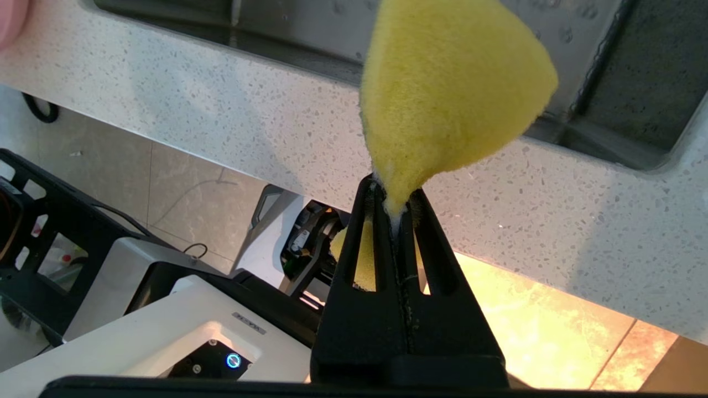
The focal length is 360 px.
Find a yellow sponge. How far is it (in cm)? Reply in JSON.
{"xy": [461, 82], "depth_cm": 9.2}
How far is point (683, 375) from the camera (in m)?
1.085
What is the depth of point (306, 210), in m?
1.091
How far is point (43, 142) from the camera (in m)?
1.602
